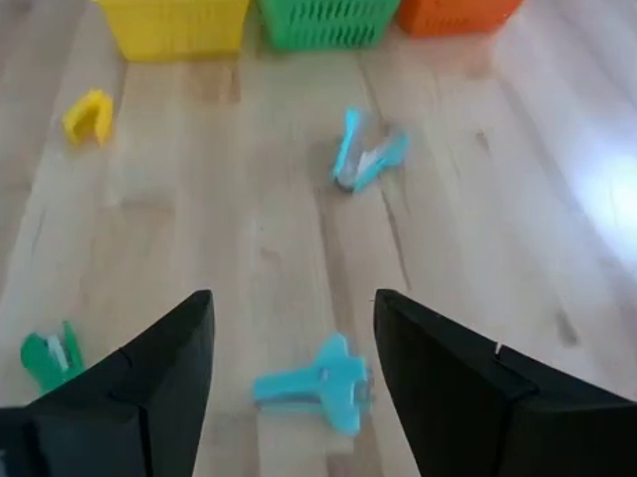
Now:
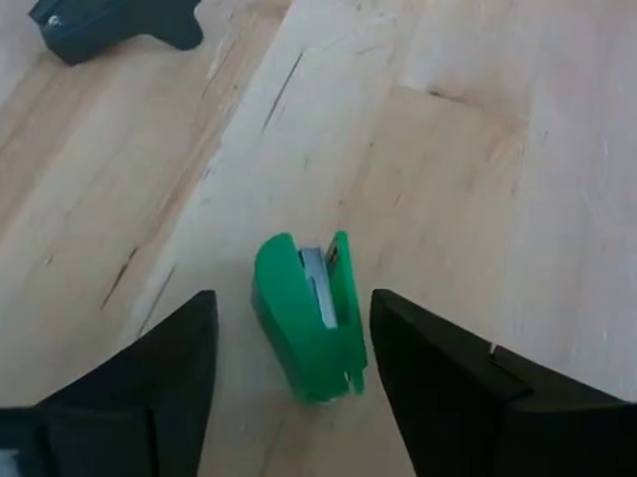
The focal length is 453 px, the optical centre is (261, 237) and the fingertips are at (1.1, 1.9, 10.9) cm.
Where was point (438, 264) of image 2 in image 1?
[139, 303]
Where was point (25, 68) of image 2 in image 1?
out of view
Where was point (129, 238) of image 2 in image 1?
out of view
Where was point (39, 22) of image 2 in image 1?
out of view
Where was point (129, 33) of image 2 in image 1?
out of view
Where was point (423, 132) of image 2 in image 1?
[120, 228]
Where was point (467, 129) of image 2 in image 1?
[144, 219]
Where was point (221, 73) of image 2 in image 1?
out of view
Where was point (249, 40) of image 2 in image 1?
[12, 208]
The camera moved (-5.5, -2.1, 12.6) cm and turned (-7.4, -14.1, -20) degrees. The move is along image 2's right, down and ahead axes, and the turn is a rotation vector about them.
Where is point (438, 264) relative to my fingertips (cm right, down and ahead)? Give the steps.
Match in image 1: (139, 303)
Lens distortion: small
Corrected for the turn = (139, 303) rotated by (7.4, 14.1, 20) degrees = (247, 219)
Shift in x = 247 − 438 = -191 px
Pixels from centre = 247 − 261 = -14 px
Depth = (focal length × move right − pixels from centre × move ahead) ÷ shift = (453 × (-5.5) − (-14) × 12.6) ÷ (-191) = (-2491.5 − (-176.4)) ÷ (-191) = -2315.1 ÷ (-191) = 12.1 cm
Right of the camera = (x − centre x) × depth ÷ focal length = (438 − 261) × 12.1 ÷ 453 = 4.7 cm
Down from the camera = (y − centre y) × depth ÷ focal length = (264 − 237) × 12.1 ÷ 453 = 0.7 cm
From the fingertips = (right, down, depth) − fingertips = (4.7, 0.7, 12.1) − (1.1, 1.9, 10.9) = (3.6, -1.2, 1.2) cm
Between the fingers? no
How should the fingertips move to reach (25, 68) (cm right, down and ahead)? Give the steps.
Match in image 1: out of view, so can't triangulate
Estimated depth ≈ 15.0 cm
Right of the camera = (x − centre x) × depth ÷ focal length = (25 − 261) × 15.0 ÷ 453 = -7.8 cm
Down from the camera = (y − centre y) × depth ÷ focal length = (68 − 237) × 15.0 ÷ 453 = -5.6 cm
From the fingertips = (right, down, depth) − fingertips = (-7.8, -5.6, 15.0) − (1.1, 1.9, 10.9) = (-8.9, -7.5, 4.1) cm
Between the fingers? no
